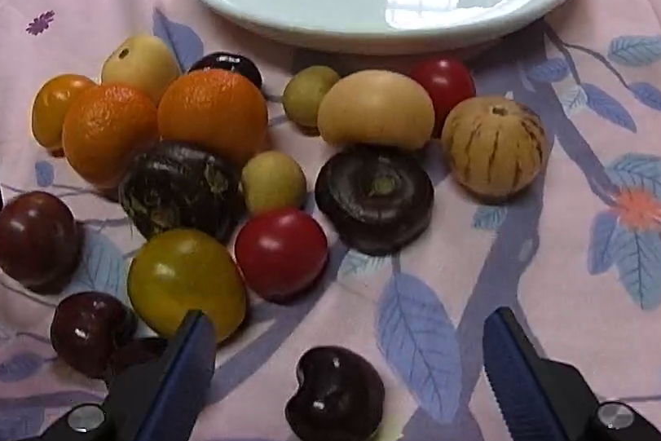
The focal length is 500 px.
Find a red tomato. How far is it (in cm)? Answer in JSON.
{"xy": [279, 248], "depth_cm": 16.7}
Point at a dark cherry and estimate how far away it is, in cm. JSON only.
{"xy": [338, 406], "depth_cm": 13.4}
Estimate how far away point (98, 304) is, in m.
0.160
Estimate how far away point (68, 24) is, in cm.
29.8
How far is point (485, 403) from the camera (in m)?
0.152
